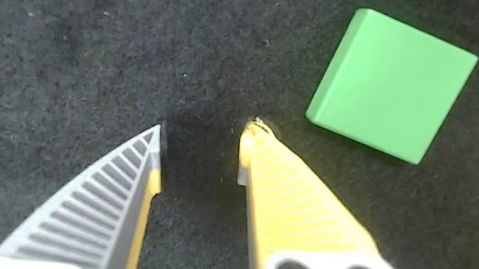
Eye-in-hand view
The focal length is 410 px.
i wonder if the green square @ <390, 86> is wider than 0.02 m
yep
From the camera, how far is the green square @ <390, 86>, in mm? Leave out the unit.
127
